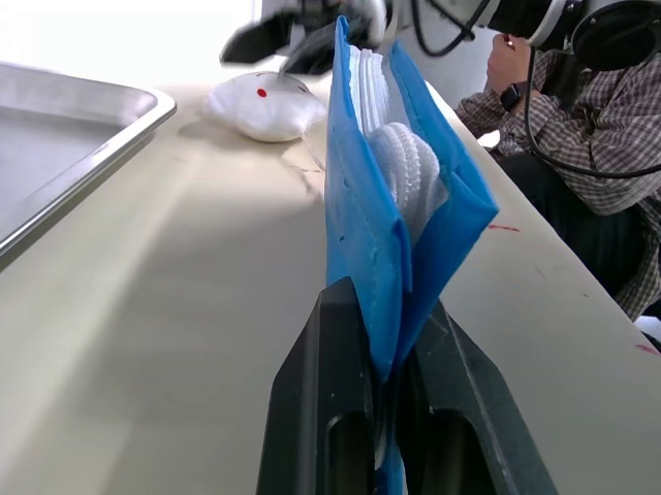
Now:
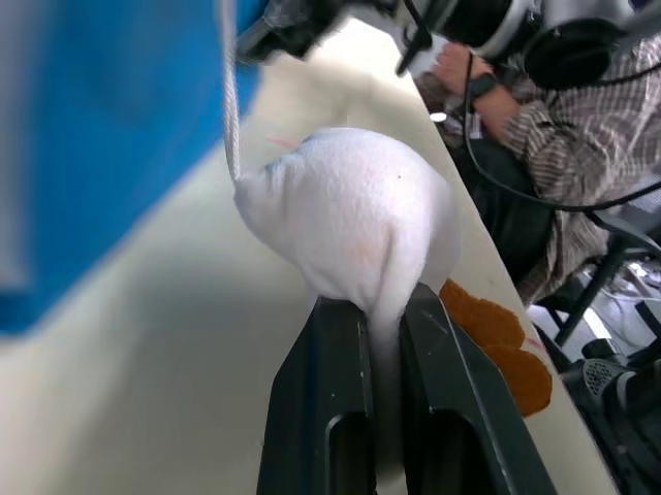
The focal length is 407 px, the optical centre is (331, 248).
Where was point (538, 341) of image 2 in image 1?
[652, 347]
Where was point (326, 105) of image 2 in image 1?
hidden
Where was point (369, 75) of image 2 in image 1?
hidden
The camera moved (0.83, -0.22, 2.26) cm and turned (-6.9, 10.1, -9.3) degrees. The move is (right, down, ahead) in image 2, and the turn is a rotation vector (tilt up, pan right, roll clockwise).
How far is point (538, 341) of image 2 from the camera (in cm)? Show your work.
Same point in image 1: (652, 347)
Lens distortion: small
Without the rotation = (652, 347) rotated by (6.9, -10.1, 9.3) degrees = (530, 327)
Shift in y = 327 - 341 = -14 px
Pixels from centre = 327 - 248 = 79 px
Depth = (focal length × move down - pixels from centre × move ahead) / shift = (407 × (-0.22) - 79 × 2.26) / (-14) = (-89.54 - 178.54) / (-14) = -268.08 / (-14) = 19.1 cm
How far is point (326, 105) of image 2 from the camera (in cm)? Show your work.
Same point in image 1: hidden, so can't triangulate
Depth by eye ≈ 29.5 cm
